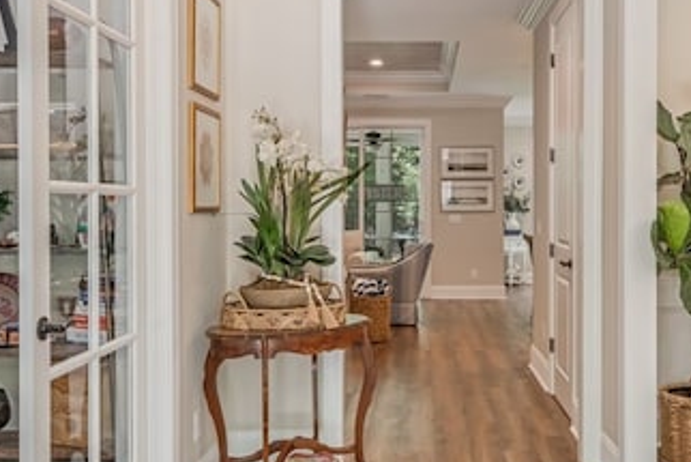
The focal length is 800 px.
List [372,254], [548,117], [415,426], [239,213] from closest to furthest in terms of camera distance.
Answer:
[239,213]
[415,426]
[548,117]
[372,254]

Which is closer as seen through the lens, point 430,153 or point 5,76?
point 5,76

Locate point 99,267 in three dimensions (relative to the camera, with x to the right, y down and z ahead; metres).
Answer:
(-0.74, 0.11, 2.53)

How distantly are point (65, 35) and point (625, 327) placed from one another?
235 centimetres

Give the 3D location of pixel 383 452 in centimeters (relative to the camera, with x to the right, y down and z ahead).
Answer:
(19, 107, 396)

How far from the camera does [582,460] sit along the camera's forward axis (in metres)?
3.68

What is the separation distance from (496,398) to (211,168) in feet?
8.36

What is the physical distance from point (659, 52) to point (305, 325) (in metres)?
2.29

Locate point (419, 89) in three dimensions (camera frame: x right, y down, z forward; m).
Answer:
(0.90, -1.71, 9.56)

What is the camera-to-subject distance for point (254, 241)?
341cm

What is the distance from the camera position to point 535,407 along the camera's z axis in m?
4.75

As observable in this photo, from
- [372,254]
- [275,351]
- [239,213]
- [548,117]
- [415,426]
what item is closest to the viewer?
[275,351]

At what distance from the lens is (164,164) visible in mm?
2901

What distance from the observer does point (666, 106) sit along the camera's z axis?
12.9 feet

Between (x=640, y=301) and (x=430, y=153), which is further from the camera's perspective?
(x=430, y=153)

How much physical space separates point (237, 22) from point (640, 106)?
1853 millimetres

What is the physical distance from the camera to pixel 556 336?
490 centimetres

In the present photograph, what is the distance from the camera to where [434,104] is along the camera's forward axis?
1020cm

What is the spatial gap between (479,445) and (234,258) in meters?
1.53

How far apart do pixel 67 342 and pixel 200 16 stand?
58.3 inches

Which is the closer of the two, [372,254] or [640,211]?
[640,211]

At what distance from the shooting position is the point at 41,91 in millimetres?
2107

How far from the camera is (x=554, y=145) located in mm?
4984
